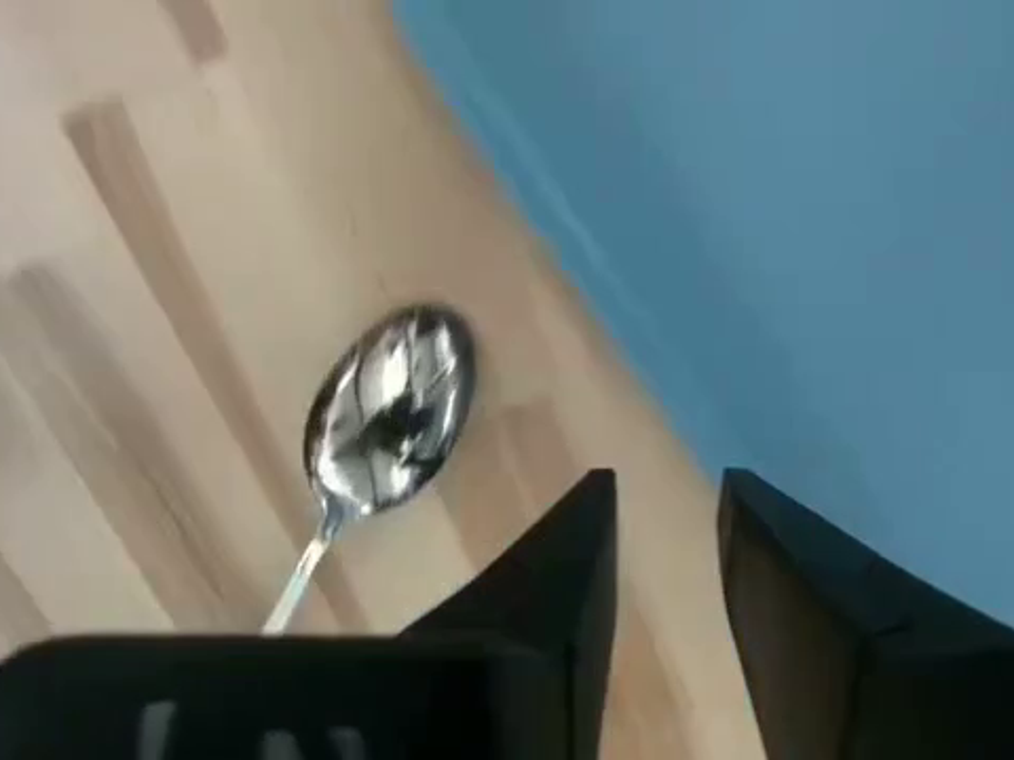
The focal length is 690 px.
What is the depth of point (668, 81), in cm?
14.3
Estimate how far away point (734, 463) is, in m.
0.172
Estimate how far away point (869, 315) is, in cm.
16.3
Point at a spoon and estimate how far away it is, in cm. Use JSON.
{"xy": [389, 425], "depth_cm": 16.1}
